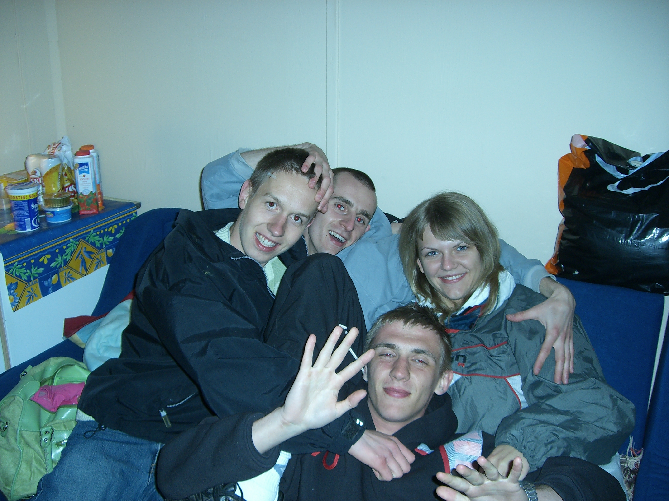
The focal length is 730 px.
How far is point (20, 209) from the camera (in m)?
1.956
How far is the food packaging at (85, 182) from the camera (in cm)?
220.1
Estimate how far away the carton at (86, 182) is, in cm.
220.1
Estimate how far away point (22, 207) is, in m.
1.956
